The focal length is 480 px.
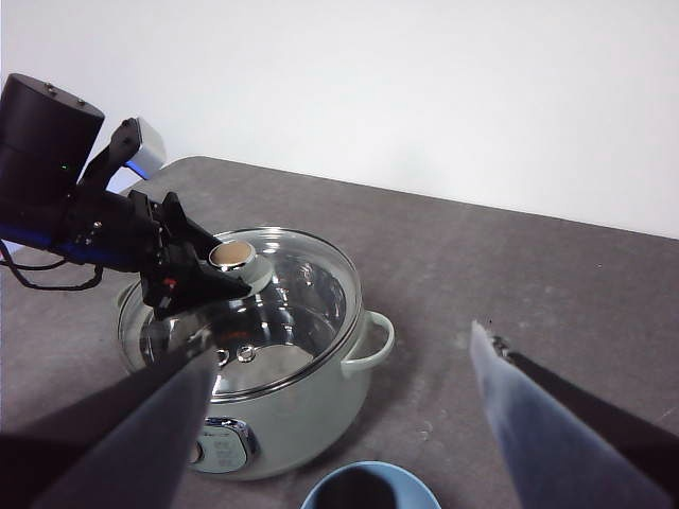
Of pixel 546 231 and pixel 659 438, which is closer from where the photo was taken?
pixel 659 438

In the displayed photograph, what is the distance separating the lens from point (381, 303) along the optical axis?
655mm

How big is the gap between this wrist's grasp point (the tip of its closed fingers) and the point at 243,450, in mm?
312

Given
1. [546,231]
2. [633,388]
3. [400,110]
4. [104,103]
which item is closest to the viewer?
[633,388]

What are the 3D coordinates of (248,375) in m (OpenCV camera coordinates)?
(-0.111, 0.138, 0.537)

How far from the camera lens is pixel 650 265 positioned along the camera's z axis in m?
0.669

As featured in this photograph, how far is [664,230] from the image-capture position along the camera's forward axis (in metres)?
0.722

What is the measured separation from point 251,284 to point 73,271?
18.75 inches

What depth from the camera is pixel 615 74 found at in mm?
637

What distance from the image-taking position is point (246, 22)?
843 millimetres

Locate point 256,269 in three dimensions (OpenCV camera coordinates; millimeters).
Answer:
(-86, 16, 446)

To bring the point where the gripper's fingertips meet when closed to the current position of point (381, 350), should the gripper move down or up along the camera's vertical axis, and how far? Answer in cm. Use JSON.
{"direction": "down", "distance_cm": 6.1}

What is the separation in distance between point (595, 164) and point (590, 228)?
0.334 ft

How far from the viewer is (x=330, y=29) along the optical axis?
0.784 m

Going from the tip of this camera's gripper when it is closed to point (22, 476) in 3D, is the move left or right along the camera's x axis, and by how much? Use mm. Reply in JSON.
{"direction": "left", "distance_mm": 41}

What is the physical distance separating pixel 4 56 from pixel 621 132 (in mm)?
1352

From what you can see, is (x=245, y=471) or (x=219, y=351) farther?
(x=219, y=351)

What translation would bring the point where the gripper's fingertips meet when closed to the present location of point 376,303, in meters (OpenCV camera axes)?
(0.039, 0.044, 0.522)

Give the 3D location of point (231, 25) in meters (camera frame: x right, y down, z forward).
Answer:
(-0.208, -0.407, 0.860)

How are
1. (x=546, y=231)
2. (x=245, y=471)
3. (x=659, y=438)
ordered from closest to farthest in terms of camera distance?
1. (x=659, y=438)
2. (x=245, y=471)
3. (x=546, y=231)

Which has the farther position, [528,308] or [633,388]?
[528,308]

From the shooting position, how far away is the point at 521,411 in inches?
4.10

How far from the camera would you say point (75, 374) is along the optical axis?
59.2 centimetres

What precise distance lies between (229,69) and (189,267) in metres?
0.652

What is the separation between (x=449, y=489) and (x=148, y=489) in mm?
414

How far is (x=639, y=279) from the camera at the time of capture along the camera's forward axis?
0.648m

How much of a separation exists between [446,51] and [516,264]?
33.5cm
